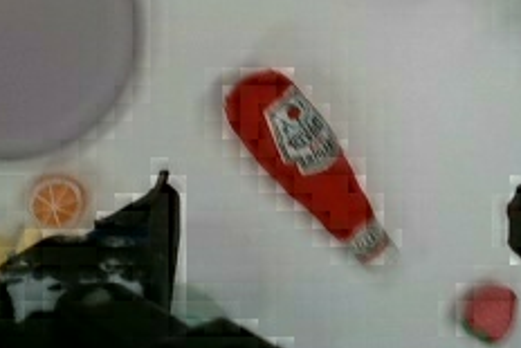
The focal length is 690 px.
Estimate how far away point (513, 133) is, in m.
0.64
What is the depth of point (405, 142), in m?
0.64
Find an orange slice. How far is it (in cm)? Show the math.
Position in the image: (57, 200)
Opposite edges: (30, 202), (84, 202)
Size in the image = 84 - 30 = 54 px
Physical size: about 4.8 cm
Depth = focal length * physical size / size in the image = 690 * 4.8 / 54 = 61.3 cm
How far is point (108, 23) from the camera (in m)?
0.63
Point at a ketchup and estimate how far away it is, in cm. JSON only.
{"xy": [279, 124], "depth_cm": 61.5}
